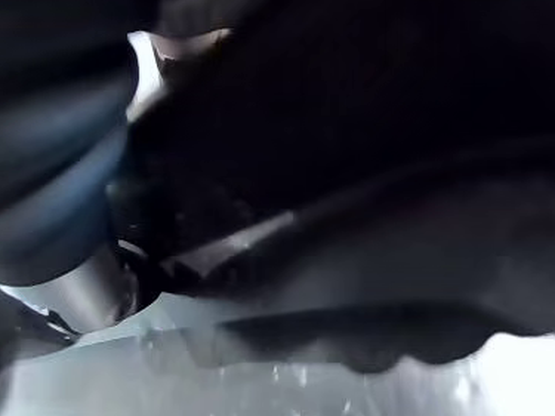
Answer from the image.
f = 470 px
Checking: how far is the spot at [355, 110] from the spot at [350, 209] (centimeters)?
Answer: 2.5 cm
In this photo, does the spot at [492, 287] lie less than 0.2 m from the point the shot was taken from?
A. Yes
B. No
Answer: A.
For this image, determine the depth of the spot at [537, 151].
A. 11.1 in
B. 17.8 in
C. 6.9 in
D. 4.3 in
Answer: D.
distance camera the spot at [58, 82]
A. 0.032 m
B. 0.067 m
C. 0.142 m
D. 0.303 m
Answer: B.
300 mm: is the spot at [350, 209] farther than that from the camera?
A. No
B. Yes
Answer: A.
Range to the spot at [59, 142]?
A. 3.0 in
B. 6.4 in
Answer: A.
